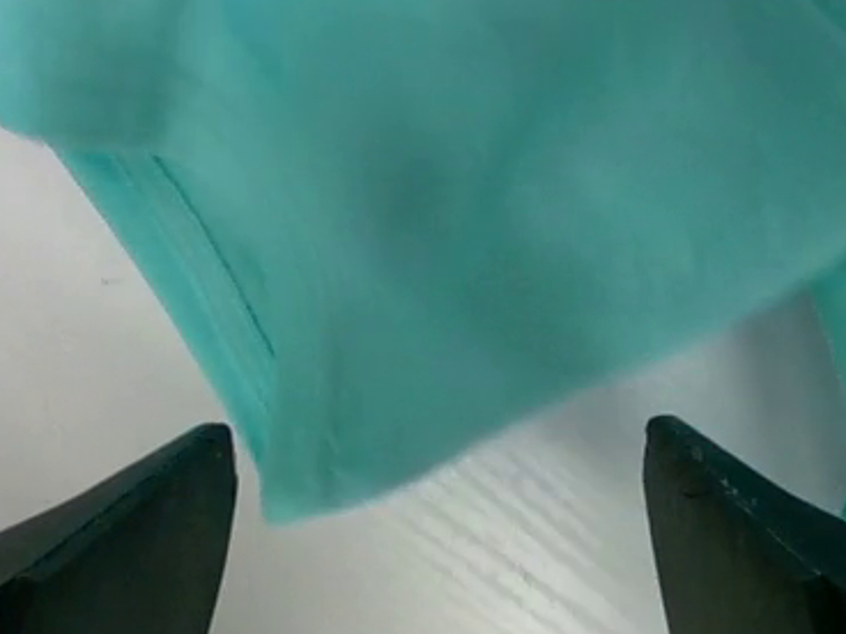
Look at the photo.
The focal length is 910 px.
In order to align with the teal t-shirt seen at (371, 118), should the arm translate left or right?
left

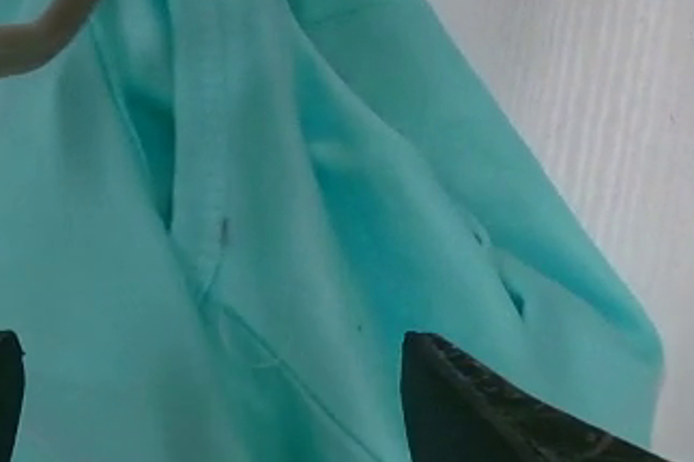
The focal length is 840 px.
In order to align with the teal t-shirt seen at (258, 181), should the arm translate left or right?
right

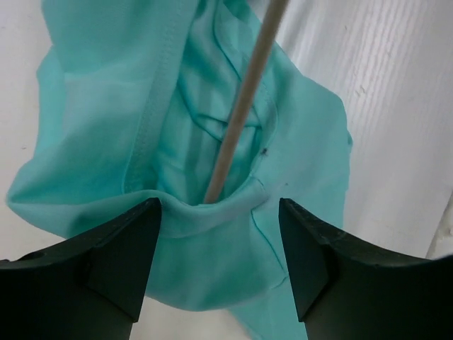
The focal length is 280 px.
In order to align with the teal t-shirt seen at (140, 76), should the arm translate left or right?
left

